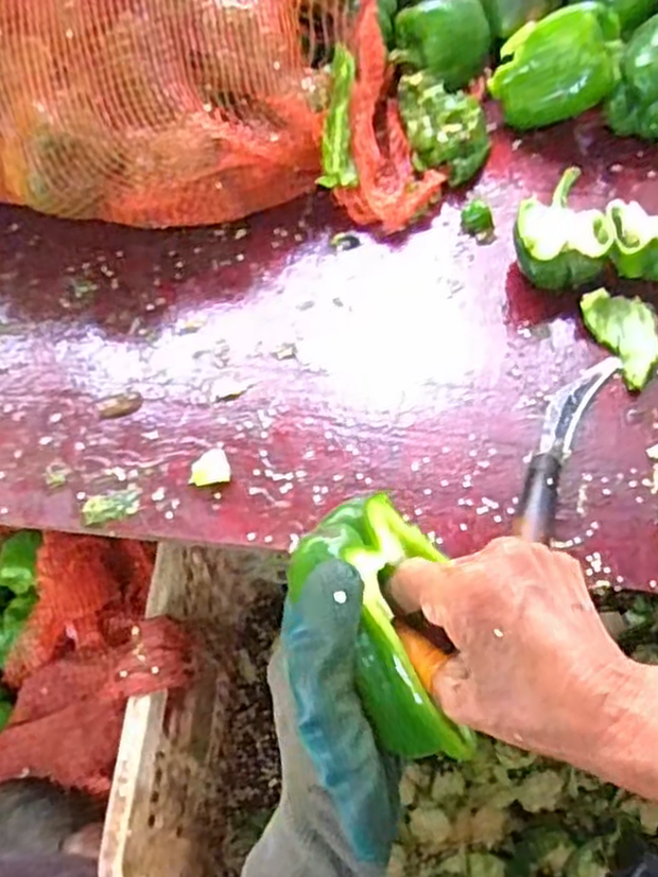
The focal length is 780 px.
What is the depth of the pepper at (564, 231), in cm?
63.4
